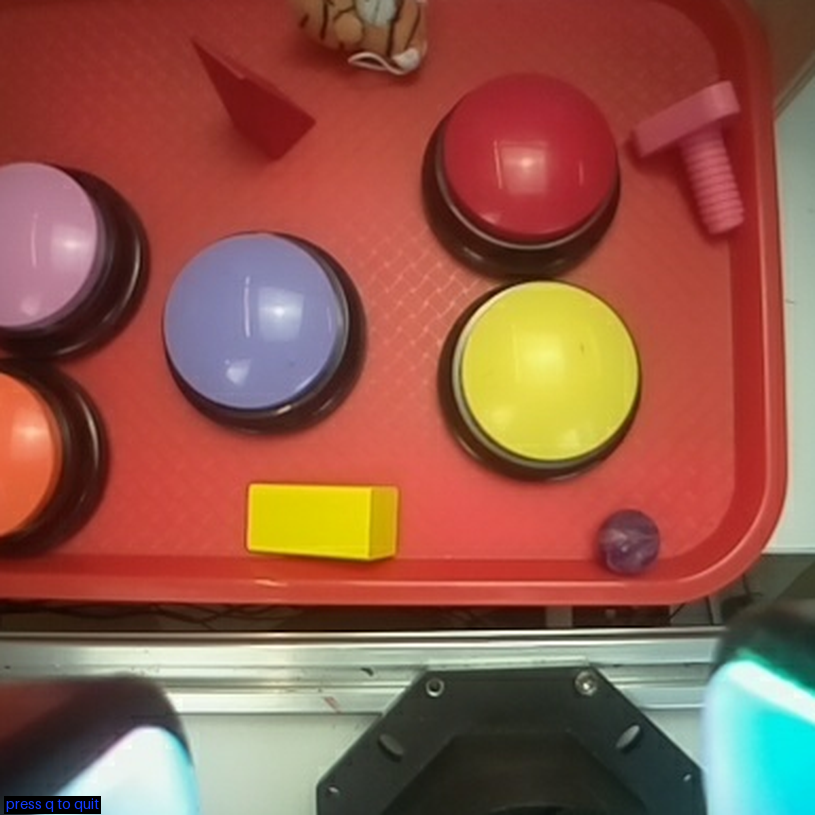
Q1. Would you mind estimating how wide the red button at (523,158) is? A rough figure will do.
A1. 3 inches

